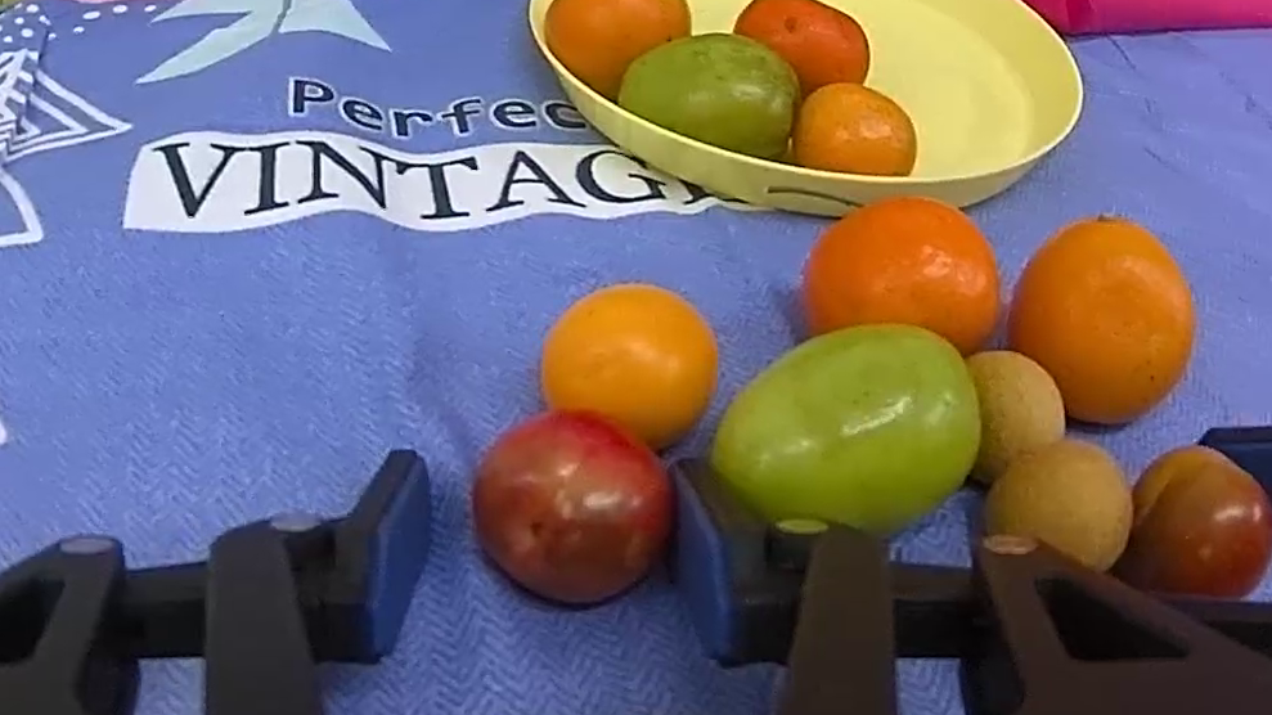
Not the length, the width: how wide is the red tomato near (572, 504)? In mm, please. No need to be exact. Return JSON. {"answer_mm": 32}
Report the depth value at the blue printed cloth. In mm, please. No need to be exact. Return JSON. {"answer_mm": 212}
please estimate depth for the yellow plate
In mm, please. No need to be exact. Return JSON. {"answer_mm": 307}
